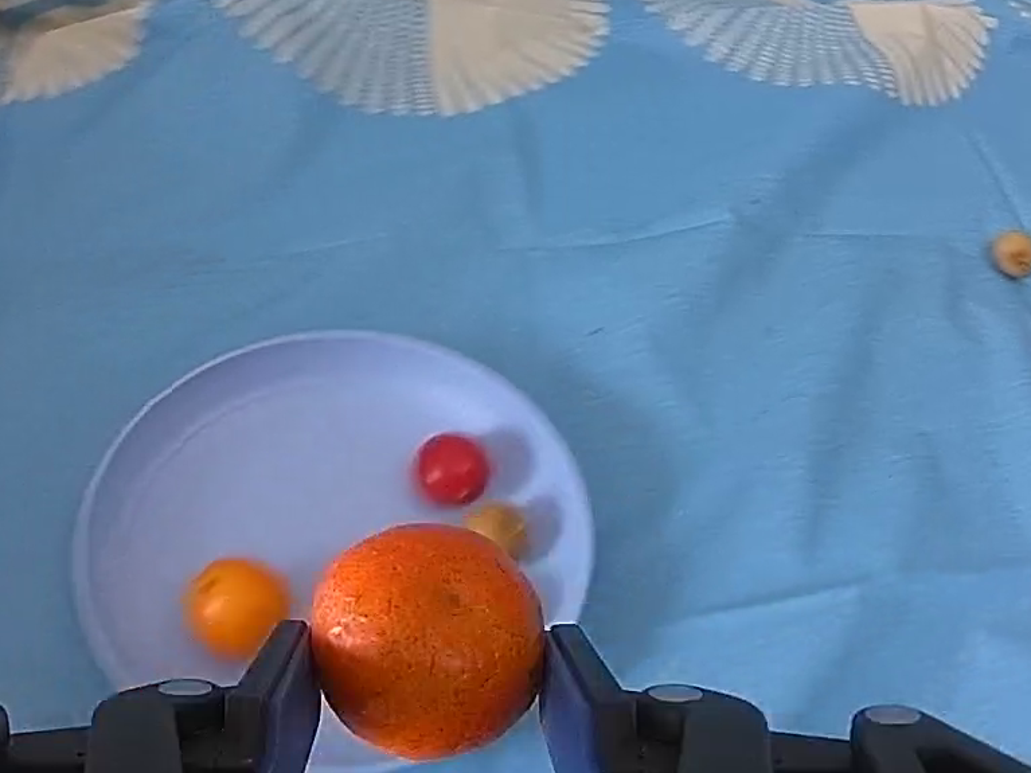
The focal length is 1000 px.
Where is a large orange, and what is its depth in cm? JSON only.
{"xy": [430, 660], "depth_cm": 12.9}
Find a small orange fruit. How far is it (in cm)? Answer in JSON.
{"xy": [235, 604], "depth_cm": 33.3}
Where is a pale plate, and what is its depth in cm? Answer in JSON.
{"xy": [141, 490], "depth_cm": 38.4}
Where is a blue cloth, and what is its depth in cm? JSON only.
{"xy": [733, 342], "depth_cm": 45.2}
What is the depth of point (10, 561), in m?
0.37
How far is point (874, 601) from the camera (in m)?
0.36
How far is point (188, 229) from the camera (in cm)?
48.9
